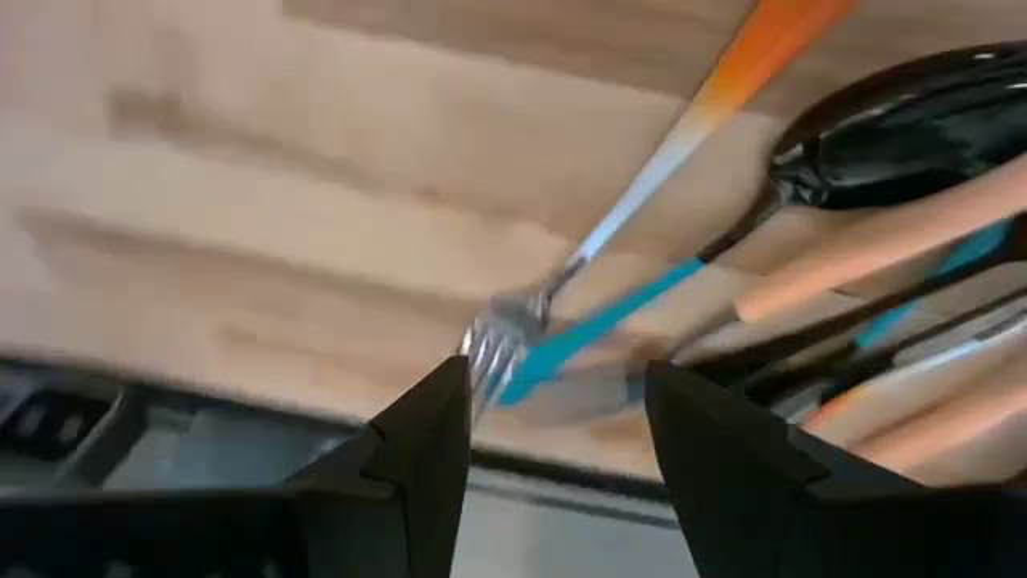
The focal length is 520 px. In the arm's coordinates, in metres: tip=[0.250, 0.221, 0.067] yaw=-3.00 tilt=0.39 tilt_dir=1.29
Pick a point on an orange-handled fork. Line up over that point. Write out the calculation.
Orange-handled fork: at (642, 179)
Spot straight below the gripper: (596, 199)
Offset right in the image: about 0.012 m
Offset up in the image: about 0.008 m
Image right, in the arm's axes = (cos(yaw), sin(yaw)) = (cos(-3.00), sin(-3.00)) = (-0.990, -0.141)
Image up, in the arm's axes = (-sin(yaw), cos(yaw)) = (0.141, -0.990)
Move = offset right * image right + offset up * image up = 0.012 * (-0.990, -0.141) + 0.008 * (0.141, -0.990) = (-0.011, -0.010) m
Target = tip + move = (0.250, 0.221) + (-0.011, -0.010) = (0.239, 0.211) m
Distance to move = sqrt((-0.011)^2 + (-0.010)^2) = 0.015 m
Lined up already (within 0.02 m)? 0.015 < 0.02, so yes
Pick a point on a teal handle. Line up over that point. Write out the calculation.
Teal handle: at (604, 320)
Spot straight below the gripper: (596, 199)
Offset right in the image: about 0.008 m
Offset up in the image: about -0.051 m
Image right, in the arm's axes = (cos(yaw), sin(yaw)) = (cos(-3.00), sin(-3.00)) = (-0.990, -0.141)
Image up, in the arm's axes = (-sin(yaw), cos(yaw)) = (0.141, -0.990)
Move = offset right * image right + offset up * image up = 0.008 * (-0.990, -0.141) + (-0.051) * (0.141, -0.990) = (-0.015, 0.049) m
Target = tip + move = (0.250, 0.221) + (-0.015, 0.049) = (0.235, 0.270) m
Distance to move = sqrt((-0.015)^2 + 0.049^2) = 0.051 m
Lined up already (within 0.02 m)? 0.051 >= 0.02, so no
